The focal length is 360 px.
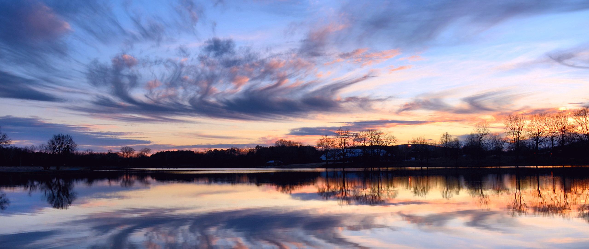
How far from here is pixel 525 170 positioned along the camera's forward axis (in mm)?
48219

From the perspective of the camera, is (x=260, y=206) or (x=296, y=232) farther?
(x=260, y=206)

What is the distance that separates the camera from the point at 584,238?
9.27m

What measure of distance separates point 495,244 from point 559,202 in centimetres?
969

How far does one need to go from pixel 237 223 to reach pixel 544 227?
947cm

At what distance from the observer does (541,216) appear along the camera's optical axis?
41.0 ft

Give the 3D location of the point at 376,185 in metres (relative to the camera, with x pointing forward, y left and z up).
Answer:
(26.78, -6.10, -4.54)

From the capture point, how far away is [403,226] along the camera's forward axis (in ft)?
36.2

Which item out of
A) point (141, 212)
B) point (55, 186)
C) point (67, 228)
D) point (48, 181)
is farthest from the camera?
point (48, 181)

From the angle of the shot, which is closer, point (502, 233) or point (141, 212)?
point (502, 233)

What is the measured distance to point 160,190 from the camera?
25.0m

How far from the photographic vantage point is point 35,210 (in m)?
15.3

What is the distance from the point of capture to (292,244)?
29.6 ft

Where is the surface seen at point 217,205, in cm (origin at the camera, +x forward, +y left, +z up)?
(1669, 360, -375)

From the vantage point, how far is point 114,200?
754 inches

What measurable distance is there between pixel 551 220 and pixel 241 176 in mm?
35180

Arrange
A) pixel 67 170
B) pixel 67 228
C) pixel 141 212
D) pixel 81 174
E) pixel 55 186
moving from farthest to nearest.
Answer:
pixel 67 170
pixel 81 174
pixel 55 186
pixel 141 212
pixel 67 228

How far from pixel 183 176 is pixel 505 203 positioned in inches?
1485

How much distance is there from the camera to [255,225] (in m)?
11.5

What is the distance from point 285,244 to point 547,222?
8.59 metres

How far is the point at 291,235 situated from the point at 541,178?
31.6 m

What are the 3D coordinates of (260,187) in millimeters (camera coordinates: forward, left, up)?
(26781, 2513, -4674)

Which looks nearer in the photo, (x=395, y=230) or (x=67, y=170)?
(x=395, y=230)
